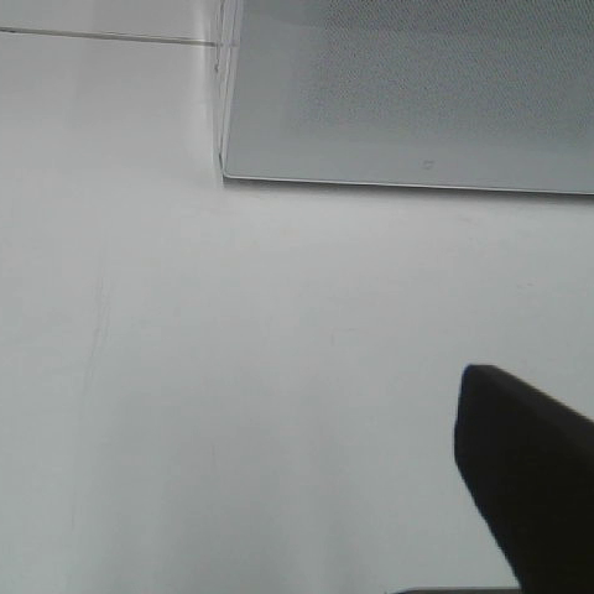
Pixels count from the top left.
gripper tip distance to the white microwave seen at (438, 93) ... 42.1 cm
